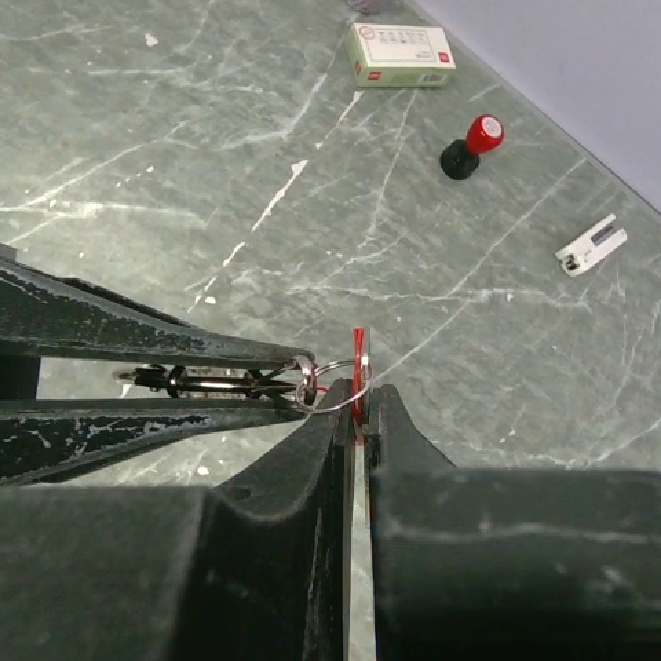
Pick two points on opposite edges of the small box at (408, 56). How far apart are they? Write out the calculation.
Actual size ≈ 11.6 cm
Edge pixels: (348, 54), (451, 58)
Size in the image = sqrt((451 - 348)^2 + (58 - 54)^2) = 103 px
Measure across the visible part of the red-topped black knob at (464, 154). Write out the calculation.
Actual size ≈ 8.0 cm
Edge pixels: (446, 174), (498, 120)
Size in the image = sqrt((498 - 446)^2 + (174 - 120)^2) = 75 px
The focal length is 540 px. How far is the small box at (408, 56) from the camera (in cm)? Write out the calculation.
Distance = focal length * actual size / size in the image = 540 * 11.6 / 103 = 60.8 cm
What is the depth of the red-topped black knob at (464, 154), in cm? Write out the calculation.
Distance = focal length * actual size / size in the image = 540 * 8.0 / 75 = 57.6 cm
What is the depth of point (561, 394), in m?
0.592
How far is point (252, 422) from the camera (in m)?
0.135
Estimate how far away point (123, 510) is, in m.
0.033
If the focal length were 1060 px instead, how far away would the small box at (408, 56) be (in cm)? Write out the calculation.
Distance = focal length * actual size / size in the image = 1060 * 11.6 / 103 = 119.4 cm
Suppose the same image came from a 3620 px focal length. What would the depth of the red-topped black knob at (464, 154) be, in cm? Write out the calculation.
Distance = focal length * actual size / size in the image = 3620 * 8.0 / 75 = 386.1 cm
